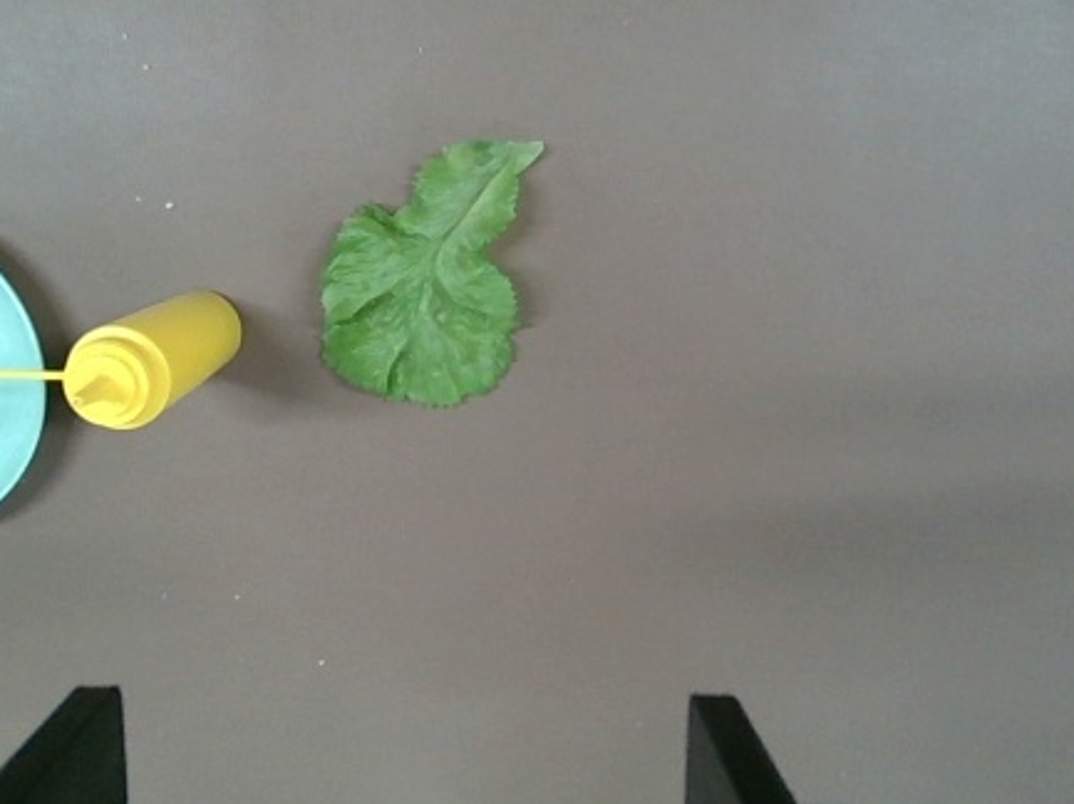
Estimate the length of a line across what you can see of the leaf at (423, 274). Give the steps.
Physical span ≈ 14.2 cm
Edges: (405, 398), (442, 153)
Span in pixels = √((442 − 405)² + (398 − 153)²) = 248 px
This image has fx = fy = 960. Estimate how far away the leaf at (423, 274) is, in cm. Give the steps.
Depth = focal length × physical span / span in pixels = 960 × 14.2 / 248 = 55.0 cm
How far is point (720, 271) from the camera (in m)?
0.55
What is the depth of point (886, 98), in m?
0.53
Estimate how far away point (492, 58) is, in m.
0.53
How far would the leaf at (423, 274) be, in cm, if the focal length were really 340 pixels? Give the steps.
Depth = focal length × physical span / span in pixels = 340 × 14.2 / 248 = 19.5 cm
